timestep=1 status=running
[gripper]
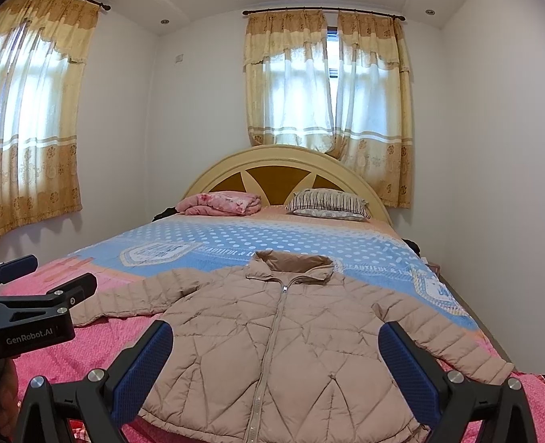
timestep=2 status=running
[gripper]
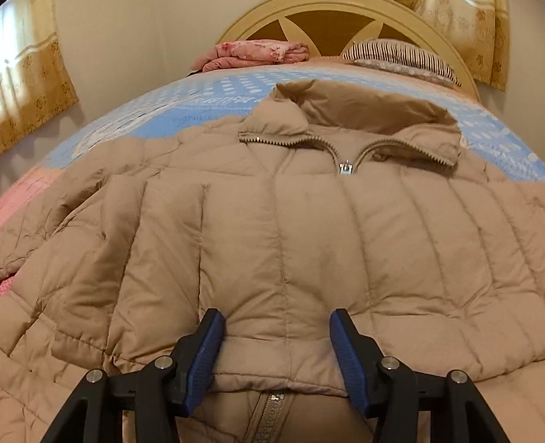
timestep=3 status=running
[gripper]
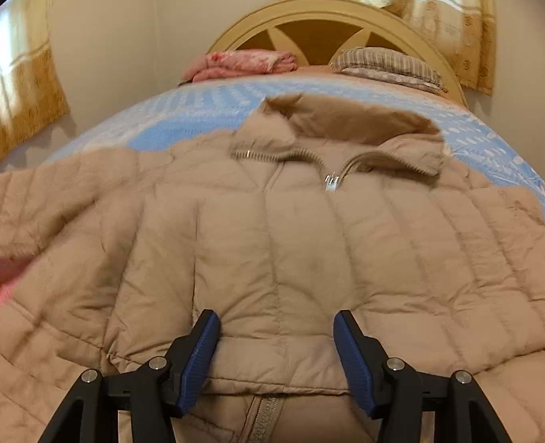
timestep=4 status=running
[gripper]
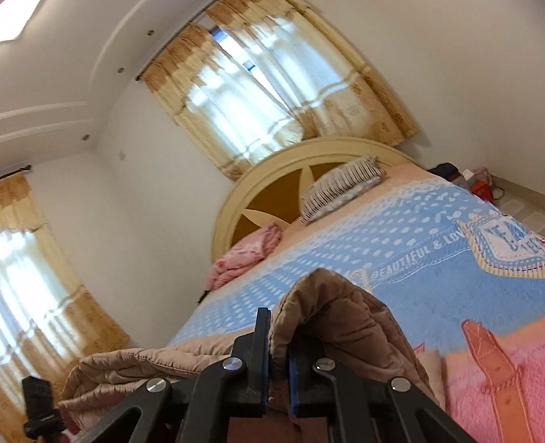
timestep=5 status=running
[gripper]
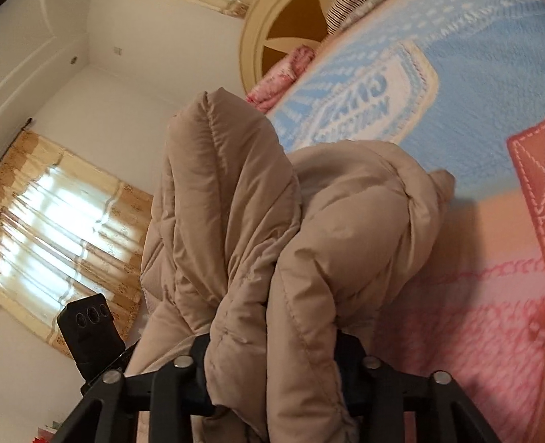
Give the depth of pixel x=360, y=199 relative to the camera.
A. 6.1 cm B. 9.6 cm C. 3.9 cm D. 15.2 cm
B.
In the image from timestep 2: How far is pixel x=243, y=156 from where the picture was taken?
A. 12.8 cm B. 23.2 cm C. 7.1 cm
B.
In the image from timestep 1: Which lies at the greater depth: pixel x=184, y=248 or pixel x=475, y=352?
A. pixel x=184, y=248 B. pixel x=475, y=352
A.
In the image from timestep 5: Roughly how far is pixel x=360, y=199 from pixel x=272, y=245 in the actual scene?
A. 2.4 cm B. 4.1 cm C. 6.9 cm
B.
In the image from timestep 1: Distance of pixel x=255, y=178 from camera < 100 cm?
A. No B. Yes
A.
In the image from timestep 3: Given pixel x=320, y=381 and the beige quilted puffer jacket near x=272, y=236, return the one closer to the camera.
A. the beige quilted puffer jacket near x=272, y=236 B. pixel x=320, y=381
B.
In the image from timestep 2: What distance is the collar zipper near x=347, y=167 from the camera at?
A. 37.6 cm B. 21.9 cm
B.
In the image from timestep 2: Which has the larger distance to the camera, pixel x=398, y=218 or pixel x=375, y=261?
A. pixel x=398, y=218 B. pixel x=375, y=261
A.
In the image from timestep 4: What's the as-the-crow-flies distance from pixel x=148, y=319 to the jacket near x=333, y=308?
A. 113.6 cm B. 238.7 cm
B.
